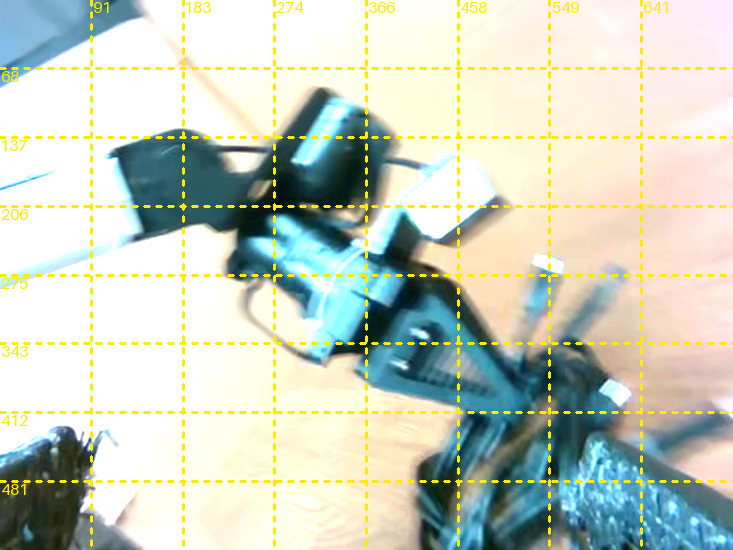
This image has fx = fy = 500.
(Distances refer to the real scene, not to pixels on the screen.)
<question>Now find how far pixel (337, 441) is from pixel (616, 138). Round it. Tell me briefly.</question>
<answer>Close to 53 centimeters.</answer>
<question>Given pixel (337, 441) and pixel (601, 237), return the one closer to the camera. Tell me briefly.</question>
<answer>Going with pixel (601, 237).</answer>
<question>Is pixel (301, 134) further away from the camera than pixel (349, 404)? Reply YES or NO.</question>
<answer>NO</answer>
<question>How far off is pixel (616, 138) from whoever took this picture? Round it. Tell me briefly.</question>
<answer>Close to 64 centimeters.</answer>
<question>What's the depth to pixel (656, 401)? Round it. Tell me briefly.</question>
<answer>About 33 centimeters from the camera.</answer>
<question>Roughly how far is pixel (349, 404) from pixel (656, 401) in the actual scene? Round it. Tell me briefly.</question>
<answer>roughly 45 centimeters</answer>
